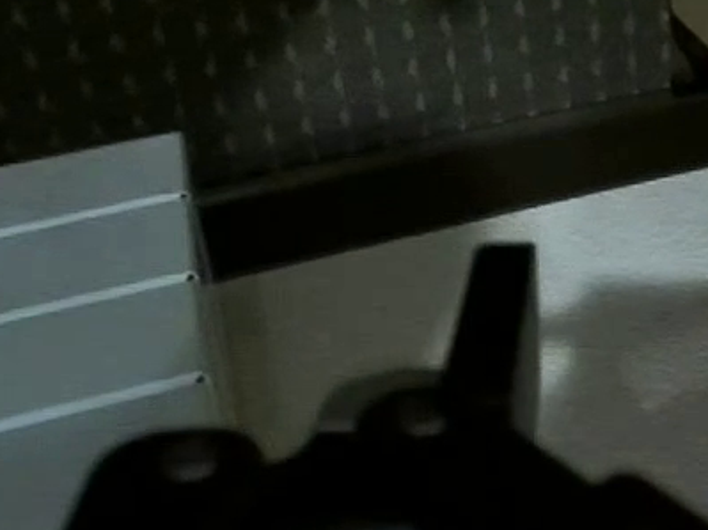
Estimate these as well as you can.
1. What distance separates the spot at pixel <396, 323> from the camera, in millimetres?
Approx. 746mm.
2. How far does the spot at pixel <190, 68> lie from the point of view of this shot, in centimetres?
Approx. 88.1cm.
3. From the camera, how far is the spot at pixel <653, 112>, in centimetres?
Approx. 89.6cm.
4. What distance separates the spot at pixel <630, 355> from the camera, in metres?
Approx. 0.676m.
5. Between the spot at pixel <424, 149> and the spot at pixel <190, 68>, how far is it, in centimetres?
Approx. 16.1cm.
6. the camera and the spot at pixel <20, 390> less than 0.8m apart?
Yes.
